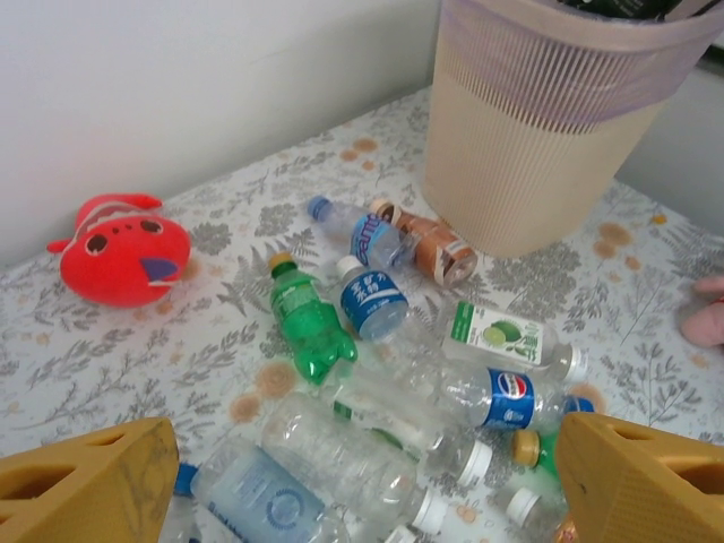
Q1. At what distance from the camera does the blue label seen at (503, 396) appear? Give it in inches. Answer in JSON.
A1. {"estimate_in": 15.8}

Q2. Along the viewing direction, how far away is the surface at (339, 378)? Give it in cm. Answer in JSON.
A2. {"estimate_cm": 39.8}

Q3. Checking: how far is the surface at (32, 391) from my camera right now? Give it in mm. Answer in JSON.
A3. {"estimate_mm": 441}

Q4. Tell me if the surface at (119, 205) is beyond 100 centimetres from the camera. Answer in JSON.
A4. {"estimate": false}

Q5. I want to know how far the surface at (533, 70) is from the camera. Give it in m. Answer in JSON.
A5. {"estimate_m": 0.405}

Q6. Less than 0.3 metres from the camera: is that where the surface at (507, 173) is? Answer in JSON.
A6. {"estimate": false}

